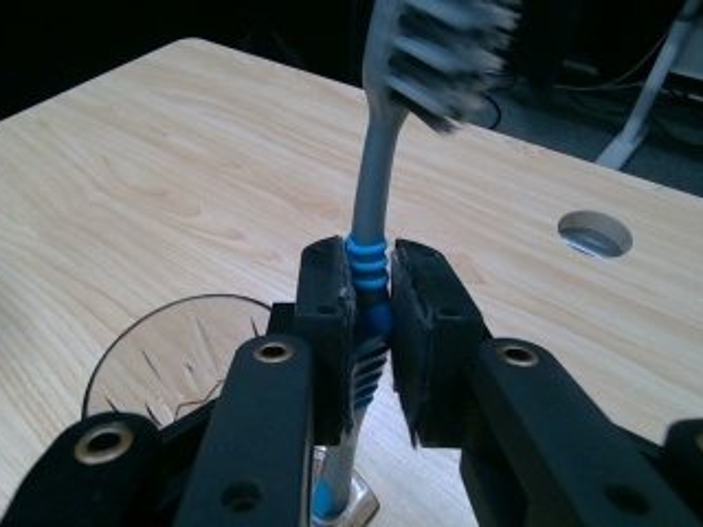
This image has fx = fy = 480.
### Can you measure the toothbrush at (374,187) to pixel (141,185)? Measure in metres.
0.363 m.

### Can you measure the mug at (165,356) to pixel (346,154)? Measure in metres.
0.277 m.

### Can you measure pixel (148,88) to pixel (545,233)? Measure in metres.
0.439 m.

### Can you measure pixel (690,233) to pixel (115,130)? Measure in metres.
0.502 m.

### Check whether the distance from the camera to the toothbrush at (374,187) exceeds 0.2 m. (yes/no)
No.

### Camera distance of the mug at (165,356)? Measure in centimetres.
19.4 cm.

